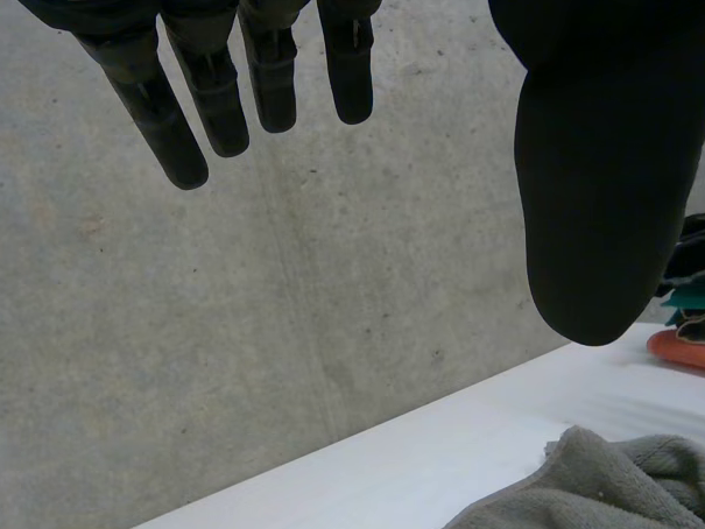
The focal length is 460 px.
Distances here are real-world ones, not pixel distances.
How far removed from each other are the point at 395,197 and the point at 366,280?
0.496 feet

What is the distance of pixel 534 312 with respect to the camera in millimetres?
870

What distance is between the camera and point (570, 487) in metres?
0.401

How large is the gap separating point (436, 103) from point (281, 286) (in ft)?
1.406

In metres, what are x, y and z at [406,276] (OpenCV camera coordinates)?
(0.091, 0.021, 0.779)

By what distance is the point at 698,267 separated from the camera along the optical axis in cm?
58.3

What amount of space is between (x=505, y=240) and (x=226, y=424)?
579 mm

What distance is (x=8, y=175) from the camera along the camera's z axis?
1.934 feet

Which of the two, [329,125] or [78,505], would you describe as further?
[329,125]

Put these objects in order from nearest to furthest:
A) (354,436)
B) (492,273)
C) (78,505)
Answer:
(78,505) < (354,436) < (492,273)

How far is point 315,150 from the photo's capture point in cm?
73.5

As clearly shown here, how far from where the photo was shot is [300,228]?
72.0cm

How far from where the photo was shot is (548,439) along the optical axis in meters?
0.545

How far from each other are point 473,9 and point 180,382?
0.828 meters

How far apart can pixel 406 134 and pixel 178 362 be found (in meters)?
0.519

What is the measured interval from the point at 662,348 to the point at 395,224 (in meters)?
0.439

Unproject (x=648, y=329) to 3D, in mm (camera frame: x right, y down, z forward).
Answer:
(555, 122, 844)

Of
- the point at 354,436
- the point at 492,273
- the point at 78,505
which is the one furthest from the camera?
the point at 492,273

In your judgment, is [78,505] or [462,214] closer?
[78,505]

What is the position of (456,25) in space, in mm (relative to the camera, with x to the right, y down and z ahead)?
(191, -442, 841)

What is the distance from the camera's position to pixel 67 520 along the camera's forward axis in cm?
59.0

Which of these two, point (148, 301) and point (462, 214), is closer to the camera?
point (148, 301)

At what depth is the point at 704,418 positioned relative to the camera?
49.9cm
